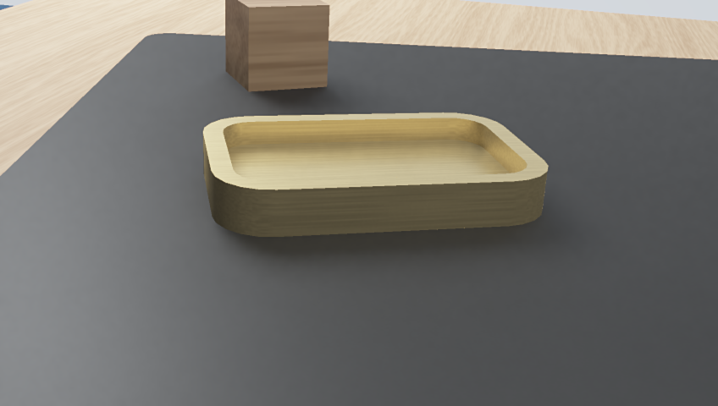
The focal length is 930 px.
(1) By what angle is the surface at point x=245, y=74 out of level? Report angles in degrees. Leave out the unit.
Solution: 90
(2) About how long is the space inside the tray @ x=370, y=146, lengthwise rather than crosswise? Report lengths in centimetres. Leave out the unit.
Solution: 9
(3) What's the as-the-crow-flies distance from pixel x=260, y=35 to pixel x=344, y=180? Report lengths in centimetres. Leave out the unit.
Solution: 15
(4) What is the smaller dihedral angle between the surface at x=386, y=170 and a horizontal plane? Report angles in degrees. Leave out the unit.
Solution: 0
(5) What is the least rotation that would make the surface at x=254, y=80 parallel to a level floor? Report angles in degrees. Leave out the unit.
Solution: 90
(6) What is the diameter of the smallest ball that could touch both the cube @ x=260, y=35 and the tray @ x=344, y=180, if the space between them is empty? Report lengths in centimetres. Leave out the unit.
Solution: 8
